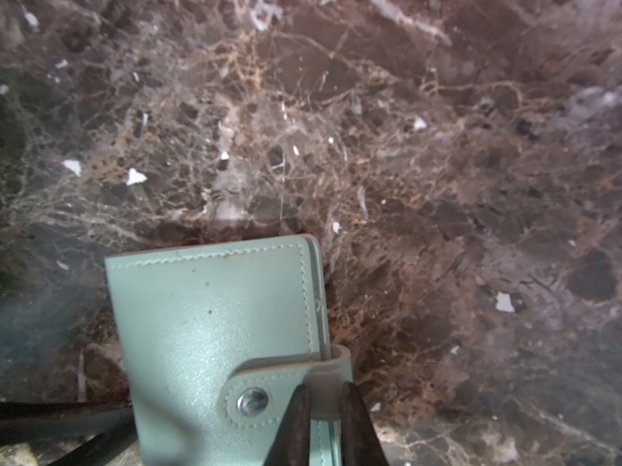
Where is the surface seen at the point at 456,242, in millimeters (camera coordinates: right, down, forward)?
(53, 3, 97)

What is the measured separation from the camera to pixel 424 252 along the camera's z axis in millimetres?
99

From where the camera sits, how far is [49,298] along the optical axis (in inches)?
4.93

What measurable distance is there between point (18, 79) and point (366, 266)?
158 millimetres

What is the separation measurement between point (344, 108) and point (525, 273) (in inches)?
3.38

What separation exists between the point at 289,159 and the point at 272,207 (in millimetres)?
18

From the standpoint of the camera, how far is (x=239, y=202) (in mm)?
109

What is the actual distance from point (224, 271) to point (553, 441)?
0.449 feet

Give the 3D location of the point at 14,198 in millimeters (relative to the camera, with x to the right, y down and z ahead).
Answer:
(-127, -14, 124)

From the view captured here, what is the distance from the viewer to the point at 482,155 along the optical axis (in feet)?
0.307

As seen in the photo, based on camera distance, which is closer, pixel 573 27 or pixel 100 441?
pixel 573 27

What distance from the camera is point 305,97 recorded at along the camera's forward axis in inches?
4.00

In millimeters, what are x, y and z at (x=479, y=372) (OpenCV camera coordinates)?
(64, 50, 99)

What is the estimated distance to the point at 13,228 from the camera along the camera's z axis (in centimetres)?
12.5

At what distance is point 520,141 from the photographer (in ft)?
0.300

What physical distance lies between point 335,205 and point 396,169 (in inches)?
0.99

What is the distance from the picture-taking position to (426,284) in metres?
0.100

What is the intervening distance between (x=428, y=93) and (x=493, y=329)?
84mm

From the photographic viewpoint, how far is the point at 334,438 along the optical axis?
0.319 ft

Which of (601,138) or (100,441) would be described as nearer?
(601,138)
